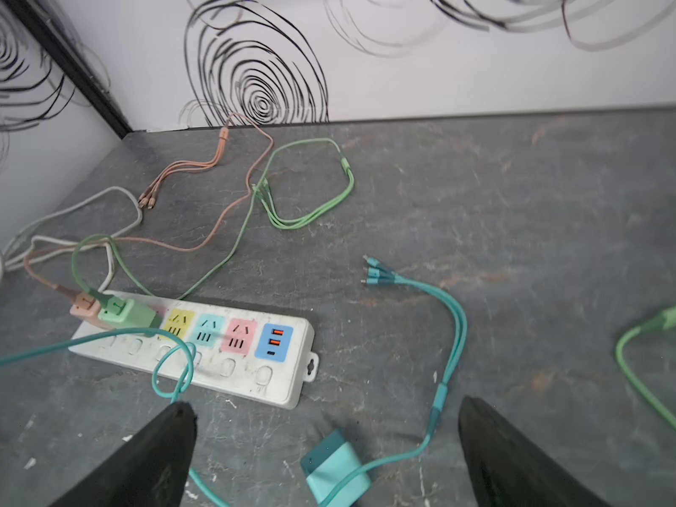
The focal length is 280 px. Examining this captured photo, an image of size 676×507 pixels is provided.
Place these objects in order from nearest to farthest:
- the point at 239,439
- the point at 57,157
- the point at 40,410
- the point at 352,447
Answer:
the point at 352,447 → the point at 239,439 → the point at 40,410 → the point at 57,157

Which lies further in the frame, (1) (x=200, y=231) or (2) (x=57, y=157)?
(2) (x=57, y=157)

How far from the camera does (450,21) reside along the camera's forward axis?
1.354 ft

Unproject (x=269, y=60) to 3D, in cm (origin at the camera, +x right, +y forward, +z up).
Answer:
(-13.1, 52.8, 34.1)

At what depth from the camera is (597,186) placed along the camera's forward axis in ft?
1.138

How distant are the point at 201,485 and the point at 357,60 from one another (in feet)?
1.902

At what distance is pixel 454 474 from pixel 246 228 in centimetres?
36.3

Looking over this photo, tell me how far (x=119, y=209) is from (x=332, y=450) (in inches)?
21.78

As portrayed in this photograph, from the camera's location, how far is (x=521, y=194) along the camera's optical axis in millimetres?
362

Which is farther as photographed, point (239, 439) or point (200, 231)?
point (200, 231)

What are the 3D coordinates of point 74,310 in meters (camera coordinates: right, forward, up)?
(-0.292, 0.302, -0.059)

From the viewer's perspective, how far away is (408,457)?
0.240 meters

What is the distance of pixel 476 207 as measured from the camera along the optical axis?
36.4 centimetres

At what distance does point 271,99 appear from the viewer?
1.917 ft

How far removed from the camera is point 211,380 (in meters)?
0.277

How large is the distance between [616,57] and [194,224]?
0.642 meters

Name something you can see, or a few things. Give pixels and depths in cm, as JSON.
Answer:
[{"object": "table", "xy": [544, 220], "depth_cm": 33.6}, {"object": "green plug", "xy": [127, 313], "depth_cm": 28.7}, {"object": "sockets", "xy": [208, 331], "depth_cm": 30.8}, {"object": "pink plug", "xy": [83, 305], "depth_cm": 29.2}]

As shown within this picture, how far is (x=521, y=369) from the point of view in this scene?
260 millimetres
